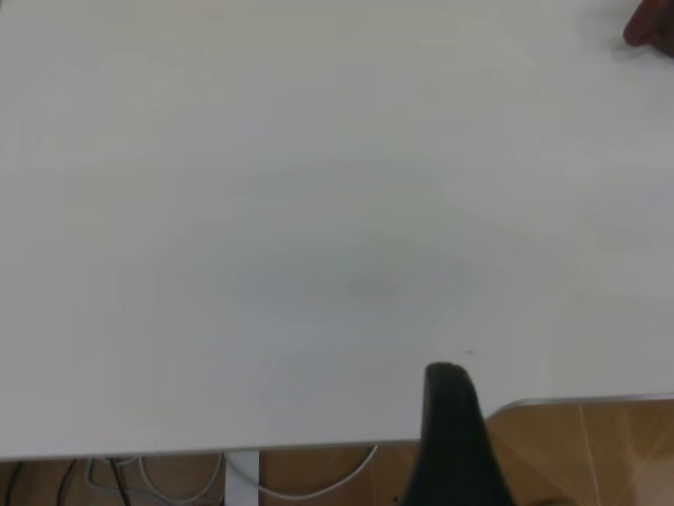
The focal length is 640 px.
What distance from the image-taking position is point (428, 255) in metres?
0.505

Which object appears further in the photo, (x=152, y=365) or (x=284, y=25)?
(x=284, y=25)

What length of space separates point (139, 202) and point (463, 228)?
26.3cm

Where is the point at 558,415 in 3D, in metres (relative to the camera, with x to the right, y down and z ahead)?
(0.403, 0.292, 1.223)

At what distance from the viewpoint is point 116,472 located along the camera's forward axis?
3.994 ft

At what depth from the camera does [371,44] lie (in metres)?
0.593

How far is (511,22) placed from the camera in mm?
599

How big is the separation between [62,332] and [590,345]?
389 millimetres

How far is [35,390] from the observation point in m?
0.468

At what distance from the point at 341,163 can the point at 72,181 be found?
8.80 inches

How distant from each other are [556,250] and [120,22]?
1.458 ft

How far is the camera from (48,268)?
0.506 meters

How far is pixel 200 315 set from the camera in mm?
488

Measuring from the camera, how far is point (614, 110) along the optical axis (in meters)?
0.557

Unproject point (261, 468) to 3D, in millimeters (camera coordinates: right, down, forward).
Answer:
(-153, 387, 1205)

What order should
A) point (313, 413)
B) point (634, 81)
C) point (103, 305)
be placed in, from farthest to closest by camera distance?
point (634, 81)
point (103, 305)
point (313, 413)

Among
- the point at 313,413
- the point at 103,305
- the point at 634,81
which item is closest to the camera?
the point at 313,413

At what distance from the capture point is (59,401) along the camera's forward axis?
0.465 m

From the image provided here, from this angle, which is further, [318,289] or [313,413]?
[318,289]

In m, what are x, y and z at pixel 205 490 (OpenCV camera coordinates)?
(-0.255, 0.425, 1.200)

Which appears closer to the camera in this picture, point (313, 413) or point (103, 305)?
point (313, 413)

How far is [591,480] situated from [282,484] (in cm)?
56.0

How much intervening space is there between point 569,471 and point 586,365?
2.671ft
